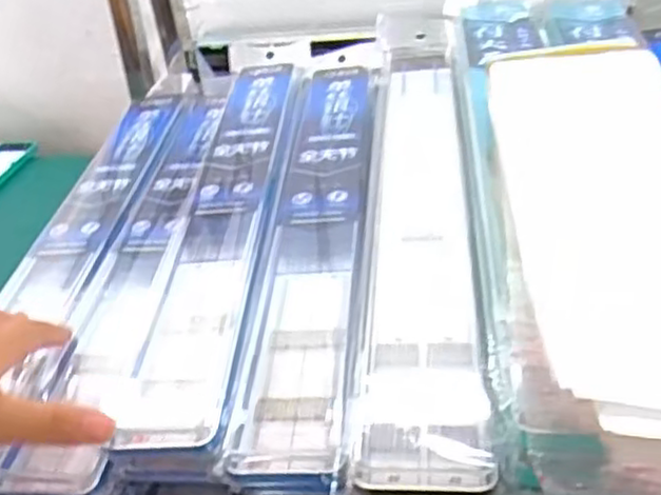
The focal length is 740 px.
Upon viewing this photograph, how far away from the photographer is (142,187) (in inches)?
21.92

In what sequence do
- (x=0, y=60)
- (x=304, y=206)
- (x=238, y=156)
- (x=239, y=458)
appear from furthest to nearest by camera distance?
(x=0, y=60), (x=238, y=156), (x=304, y=206), (x=239, y=458)

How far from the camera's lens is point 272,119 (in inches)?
23.10

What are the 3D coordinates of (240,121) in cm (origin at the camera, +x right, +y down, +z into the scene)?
(-7.2, -10.1, 58.6)

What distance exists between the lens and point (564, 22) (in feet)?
1.856

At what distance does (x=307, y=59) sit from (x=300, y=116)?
0.404 feet

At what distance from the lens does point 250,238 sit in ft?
1.489

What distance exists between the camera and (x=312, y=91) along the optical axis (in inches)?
24.89

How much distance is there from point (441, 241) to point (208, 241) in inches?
5.72

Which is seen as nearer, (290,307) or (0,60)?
(290,307)

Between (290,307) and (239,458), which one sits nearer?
(239,458)

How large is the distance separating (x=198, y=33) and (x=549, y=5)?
1.290 feet

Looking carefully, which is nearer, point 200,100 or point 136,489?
point 136,489

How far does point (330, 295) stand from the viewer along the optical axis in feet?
1.370

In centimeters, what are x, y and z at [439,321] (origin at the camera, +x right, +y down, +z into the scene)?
(5.3, 3.7, 36.5)

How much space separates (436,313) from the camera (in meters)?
0.370

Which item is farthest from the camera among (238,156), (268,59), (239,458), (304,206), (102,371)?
(268,59)

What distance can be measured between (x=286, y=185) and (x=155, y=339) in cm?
15.7

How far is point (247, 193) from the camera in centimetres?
50.0

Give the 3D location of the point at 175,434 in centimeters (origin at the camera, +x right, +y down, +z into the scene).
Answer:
(-7.3, 8.8, 34.5)

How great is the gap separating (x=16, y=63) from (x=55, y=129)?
3.74 inches

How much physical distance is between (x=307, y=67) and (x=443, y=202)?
11.51 inches

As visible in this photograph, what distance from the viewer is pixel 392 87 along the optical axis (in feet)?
1.986
